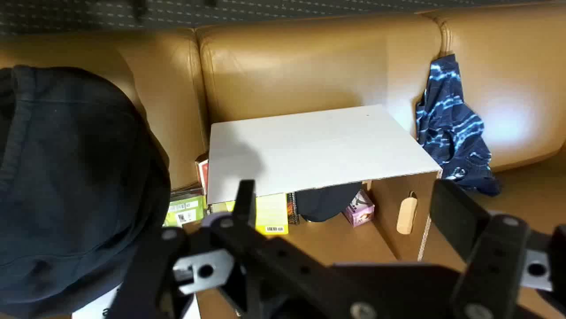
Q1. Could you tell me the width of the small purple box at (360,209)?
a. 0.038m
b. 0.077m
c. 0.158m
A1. b.

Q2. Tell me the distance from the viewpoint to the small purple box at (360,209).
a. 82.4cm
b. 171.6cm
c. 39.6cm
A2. a.

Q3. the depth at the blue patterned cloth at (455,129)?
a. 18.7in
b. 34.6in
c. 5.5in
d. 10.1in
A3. b.

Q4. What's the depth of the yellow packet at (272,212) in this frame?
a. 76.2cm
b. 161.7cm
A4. a.

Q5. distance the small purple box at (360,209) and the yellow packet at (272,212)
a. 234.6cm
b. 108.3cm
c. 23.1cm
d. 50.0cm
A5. c.

